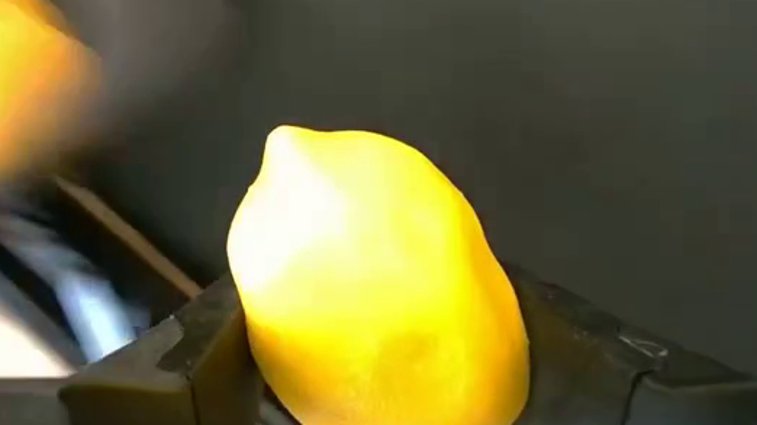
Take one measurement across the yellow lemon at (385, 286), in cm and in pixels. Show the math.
True span ~ 4.4 cm
Edge pixels: (246, 322), (495, 258)
Apparent span = sqrt((495 - 246)**2 + (322 - 258)**2) = 257 px
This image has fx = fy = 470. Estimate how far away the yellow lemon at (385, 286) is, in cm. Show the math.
Distance from the camera = focal length * true span / apparent span = 470 * 4.4 / 257 = 8.0 cm
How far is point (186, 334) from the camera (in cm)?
6.9
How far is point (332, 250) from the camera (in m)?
0.076
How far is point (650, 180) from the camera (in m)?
0.146
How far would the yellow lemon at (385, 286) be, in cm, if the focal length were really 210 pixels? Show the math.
Distance from the camera = focal length * true span / apparent span = 210 * 4.4 / 257 = 3.6 cm
